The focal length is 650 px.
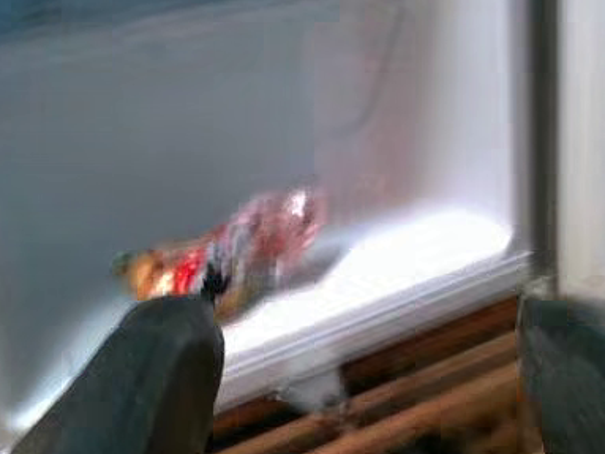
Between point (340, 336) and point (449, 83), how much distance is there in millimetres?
210

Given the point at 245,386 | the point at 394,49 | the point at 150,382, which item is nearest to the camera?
the point at 150,382

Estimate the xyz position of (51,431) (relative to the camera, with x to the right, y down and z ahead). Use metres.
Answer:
(-0.025, 0.020, 0.064)

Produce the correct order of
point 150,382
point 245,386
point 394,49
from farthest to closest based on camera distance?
point 394,49
point 245,386
point 150,382

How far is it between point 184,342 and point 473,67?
42.1 cm

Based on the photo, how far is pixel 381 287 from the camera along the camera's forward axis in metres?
0.404

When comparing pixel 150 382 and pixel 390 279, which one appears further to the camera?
pixel 390 279

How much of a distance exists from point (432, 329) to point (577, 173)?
13.2 cm

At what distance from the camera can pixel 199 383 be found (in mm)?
85

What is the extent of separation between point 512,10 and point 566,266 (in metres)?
0.168

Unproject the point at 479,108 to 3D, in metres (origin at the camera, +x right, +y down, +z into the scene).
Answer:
(0.127, -0.085, 0.462)

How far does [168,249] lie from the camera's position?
453mm

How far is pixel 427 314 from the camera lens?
400mm

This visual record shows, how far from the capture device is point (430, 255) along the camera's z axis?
1.365ft

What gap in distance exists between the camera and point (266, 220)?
0.408 metres

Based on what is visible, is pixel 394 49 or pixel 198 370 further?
pixel 394 49

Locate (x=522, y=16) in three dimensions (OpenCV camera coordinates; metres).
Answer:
(0.139, -0.133, 0.408)

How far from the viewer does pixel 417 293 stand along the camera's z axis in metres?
0.393

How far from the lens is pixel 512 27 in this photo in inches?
16.56

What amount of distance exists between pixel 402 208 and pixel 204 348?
0.407 m

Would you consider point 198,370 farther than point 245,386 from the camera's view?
No

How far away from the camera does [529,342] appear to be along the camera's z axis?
0.098 m

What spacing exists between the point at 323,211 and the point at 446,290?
0.455 feet
